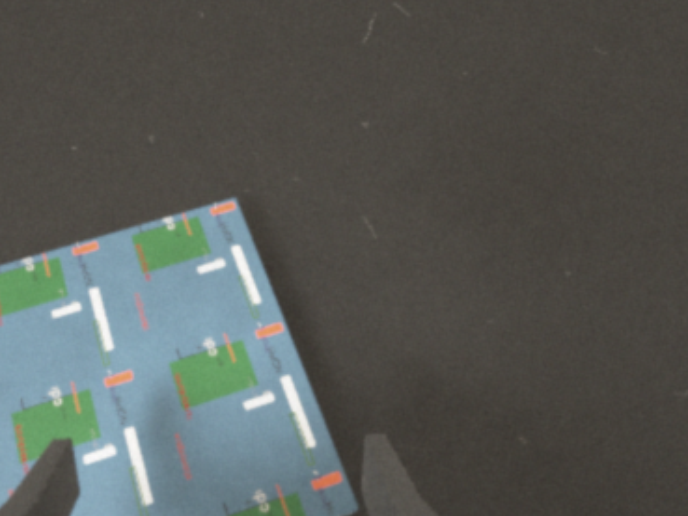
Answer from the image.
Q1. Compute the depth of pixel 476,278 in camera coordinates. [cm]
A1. The estimated depth of pixel 476,278 from the camera is 25.4 cm.

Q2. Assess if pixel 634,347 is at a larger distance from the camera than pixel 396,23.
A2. No

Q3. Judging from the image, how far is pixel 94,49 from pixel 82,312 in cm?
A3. In the real scene, pixel 94,49 and pixel 82,312 are separated by 17.3 cm, point to point.

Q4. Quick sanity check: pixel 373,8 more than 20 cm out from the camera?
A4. Yes

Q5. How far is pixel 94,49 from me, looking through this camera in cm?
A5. In camera coordinates, pixel 94,49 has a depth of 29.7 cm.

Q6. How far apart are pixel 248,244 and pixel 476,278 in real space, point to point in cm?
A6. Pixel 476,278 lies at a distance from pixel 248,244 of about 10.2 cm.

